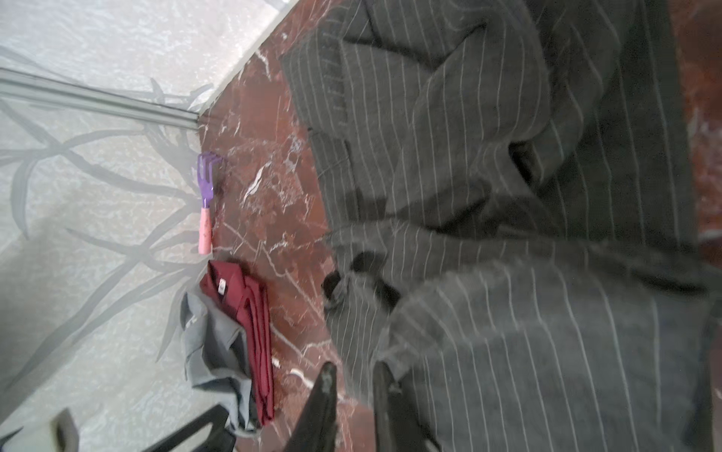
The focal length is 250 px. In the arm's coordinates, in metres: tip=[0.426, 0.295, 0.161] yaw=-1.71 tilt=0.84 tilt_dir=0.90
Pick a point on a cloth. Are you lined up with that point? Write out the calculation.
Cloth: at (492, 118)
Going straight down, the gripper lands at: (442, 308)
Offset right in the image ~ 0.009 m
Offset up in the image ~ 0.113 m
Image right, in the arm's axes = (cos(yaw), sin(yaw)) = (cos(-1.71), sin(-1.71)) = (-0.139, -0.990)
Image up, in the arm's axes = (-sin(yaw), cos(yaw)) = (0.990, -0.139)
Move = offset right * image right + offset up * image up = 0.009 * (-0.139, -0.990) + 0.113 * (0.990, -0.139) = (0.111, -0.025) m
Target = tip + move = (0.426, 0.295) + (0.111, -0.025) = (0.537, 0.270) m
Distance to move = sqrt(0.111**2 + (-0.025)**2) = 0.114 m
Lined up (within 0.02 m)? 0.114 >= 0.02, so no
